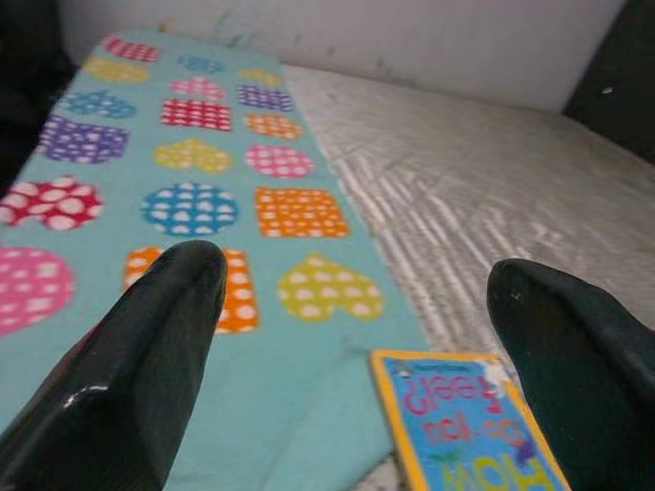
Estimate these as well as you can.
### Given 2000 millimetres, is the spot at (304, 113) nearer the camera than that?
yes

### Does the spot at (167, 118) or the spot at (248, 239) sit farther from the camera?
spot at (167, 118)

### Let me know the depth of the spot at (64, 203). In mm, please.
520

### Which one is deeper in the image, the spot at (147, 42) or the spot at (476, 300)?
spot at (147, 42)

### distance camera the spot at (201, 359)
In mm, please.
88

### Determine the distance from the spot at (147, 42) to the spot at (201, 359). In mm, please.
1240

